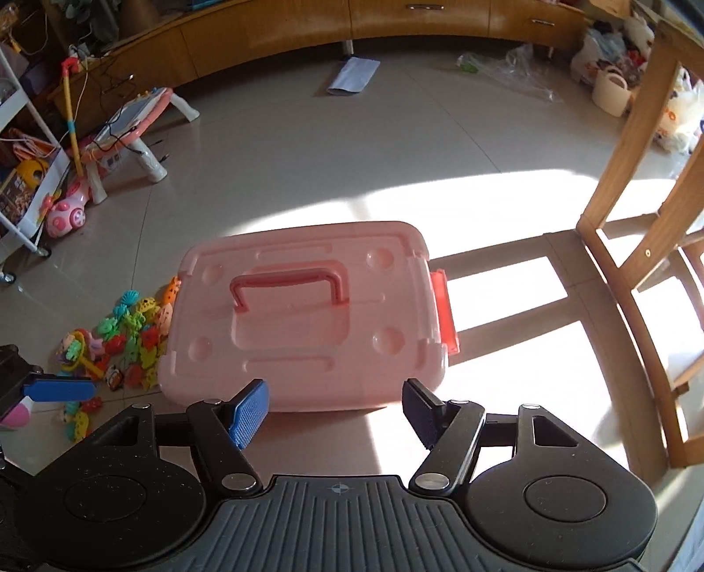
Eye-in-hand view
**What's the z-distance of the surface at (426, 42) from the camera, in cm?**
about 100.3 cm

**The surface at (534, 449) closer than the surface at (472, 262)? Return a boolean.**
true

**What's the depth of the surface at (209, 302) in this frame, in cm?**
about 30.9 cm

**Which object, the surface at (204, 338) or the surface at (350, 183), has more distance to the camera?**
the surface at (350, 183)

